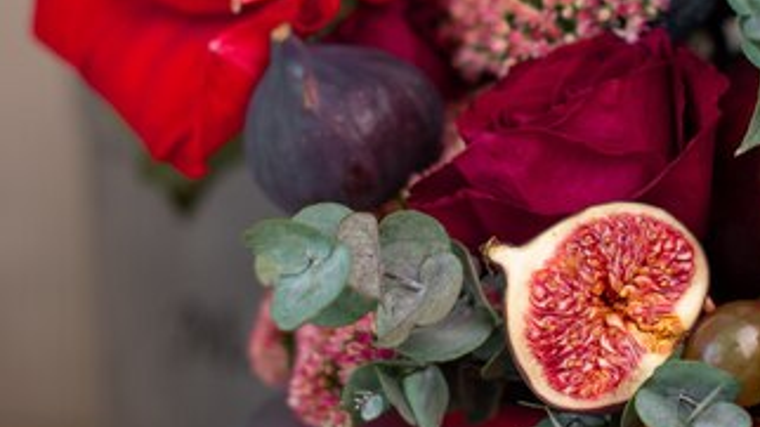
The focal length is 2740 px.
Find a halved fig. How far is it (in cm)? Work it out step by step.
Pixel: (600, 303)
Edge pixels: (525, 378), (680, 222)
Size in pixels = sqrt((680 - 525)^2 + (378 - 222)^2) = 220 px
Actual size ≈ 4.6 cm
Distance from the camera = focal length * actual size / size in pixels = 2740 * 4.6 / 220 = 57.3 cm
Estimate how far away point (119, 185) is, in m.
0.916
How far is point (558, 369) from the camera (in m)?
0.569
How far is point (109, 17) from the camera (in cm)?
67.7
